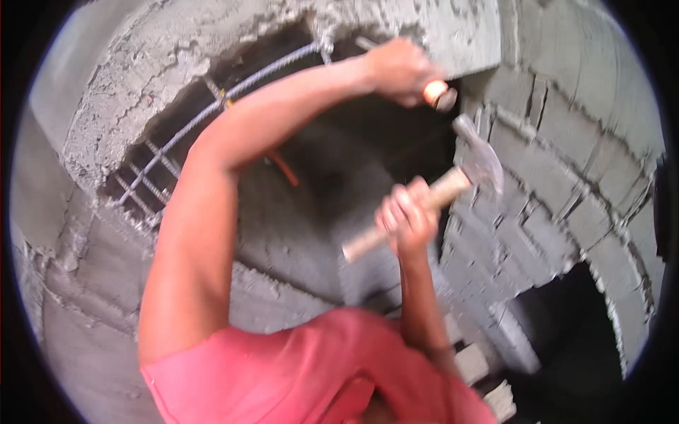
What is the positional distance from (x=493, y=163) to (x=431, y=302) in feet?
0.820

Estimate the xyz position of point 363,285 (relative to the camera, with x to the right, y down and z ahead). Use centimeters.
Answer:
(21.3, 76.5, 203.7)

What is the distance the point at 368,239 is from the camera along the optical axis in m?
0.370

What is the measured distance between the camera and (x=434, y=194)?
28.0 centimetres

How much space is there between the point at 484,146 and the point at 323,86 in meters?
0.213

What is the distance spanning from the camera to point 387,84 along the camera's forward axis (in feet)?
0.813

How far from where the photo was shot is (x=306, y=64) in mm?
297

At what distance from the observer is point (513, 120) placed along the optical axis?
47.5 centimetres

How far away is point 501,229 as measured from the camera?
0.878 metres

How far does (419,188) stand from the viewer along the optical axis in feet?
0.988

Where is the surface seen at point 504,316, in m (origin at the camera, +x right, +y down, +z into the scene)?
(1.306, 0.872, 1.198)

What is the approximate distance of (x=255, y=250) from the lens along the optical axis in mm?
994

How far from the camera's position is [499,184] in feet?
0.694

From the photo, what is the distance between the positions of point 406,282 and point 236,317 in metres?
0.546

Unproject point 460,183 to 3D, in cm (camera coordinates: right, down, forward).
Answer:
(15.4, -3.2, 25.0)
